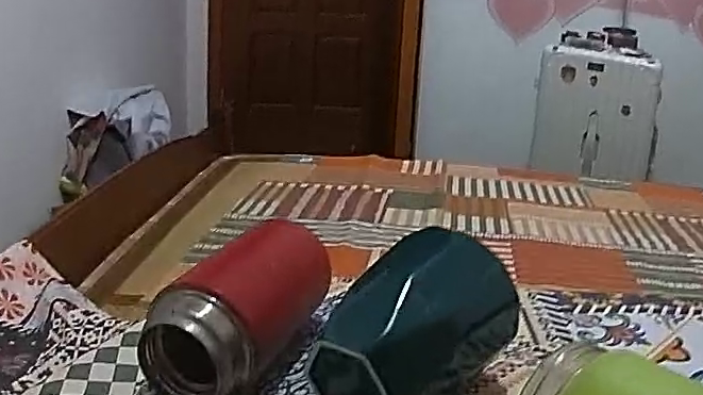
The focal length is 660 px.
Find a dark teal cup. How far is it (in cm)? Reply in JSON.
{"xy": [412, 333], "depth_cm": 26.0}
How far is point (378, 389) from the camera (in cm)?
25.2
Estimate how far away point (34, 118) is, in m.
1.506
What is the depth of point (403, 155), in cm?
226.5
